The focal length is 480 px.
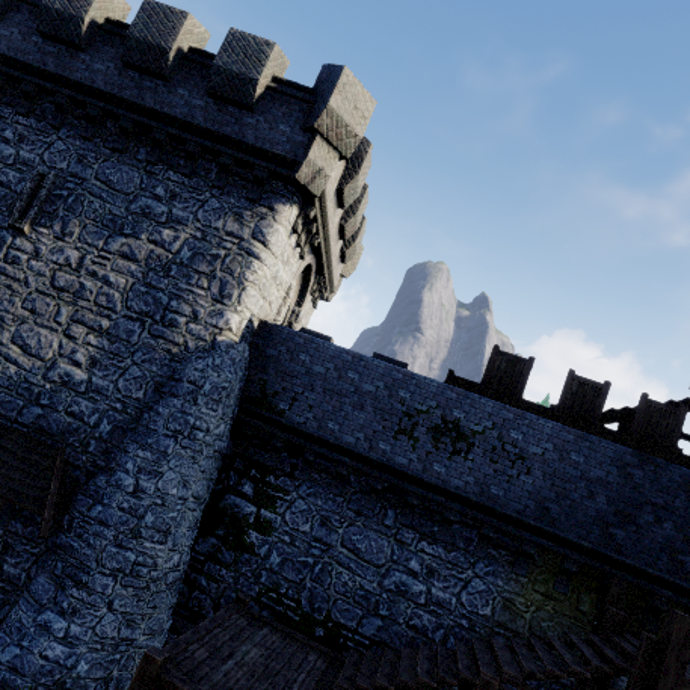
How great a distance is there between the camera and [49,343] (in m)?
12.5

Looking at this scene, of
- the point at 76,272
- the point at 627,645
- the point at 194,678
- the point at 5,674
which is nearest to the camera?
the point at 194,678

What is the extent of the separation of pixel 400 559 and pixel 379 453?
278 centimetres

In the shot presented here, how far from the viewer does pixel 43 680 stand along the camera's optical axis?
983 centimetres

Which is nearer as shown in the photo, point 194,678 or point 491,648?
point 194,678

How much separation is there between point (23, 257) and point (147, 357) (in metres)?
4.44

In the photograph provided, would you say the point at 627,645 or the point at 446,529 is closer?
the point at 627,645

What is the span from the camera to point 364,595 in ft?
40.1

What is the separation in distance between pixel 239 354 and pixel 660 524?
11058mm

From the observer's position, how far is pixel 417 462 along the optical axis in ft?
40.7

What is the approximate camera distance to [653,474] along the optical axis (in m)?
11.4

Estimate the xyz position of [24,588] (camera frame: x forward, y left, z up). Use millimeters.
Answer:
(11302, 7754, -5906)

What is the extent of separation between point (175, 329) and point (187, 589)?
23.6 feet

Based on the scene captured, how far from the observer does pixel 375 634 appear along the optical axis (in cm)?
1195

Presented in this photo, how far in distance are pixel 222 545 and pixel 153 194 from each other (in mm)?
9877

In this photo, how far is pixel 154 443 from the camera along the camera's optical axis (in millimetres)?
11568

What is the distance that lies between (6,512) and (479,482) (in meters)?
11.7

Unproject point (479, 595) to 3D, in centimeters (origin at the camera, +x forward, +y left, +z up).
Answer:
(1180, -335, -630)

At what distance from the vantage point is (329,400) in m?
13.2

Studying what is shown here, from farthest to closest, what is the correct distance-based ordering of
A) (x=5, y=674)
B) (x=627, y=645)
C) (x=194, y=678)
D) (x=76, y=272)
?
(x=76, y=272)
(x=5, y=674)
(x=627, y=645)
(x=194, y=678)

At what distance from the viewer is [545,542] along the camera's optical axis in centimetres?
1151

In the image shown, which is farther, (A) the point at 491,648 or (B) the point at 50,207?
(B) the point at 50,207

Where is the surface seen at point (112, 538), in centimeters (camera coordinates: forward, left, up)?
(1078, 533, -445)
